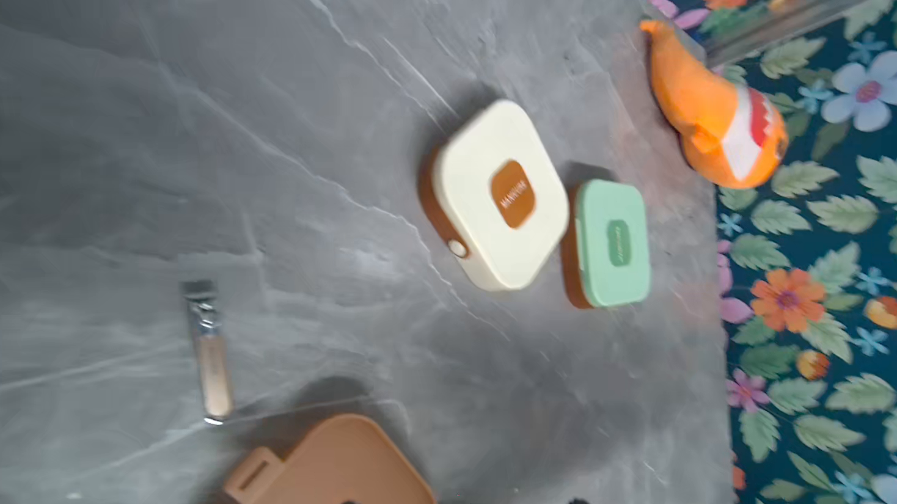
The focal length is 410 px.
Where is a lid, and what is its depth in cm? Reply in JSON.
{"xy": [610, 206], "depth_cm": 37.0}
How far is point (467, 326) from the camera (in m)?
0.289
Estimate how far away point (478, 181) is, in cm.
26.6
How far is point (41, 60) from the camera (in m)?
0.159
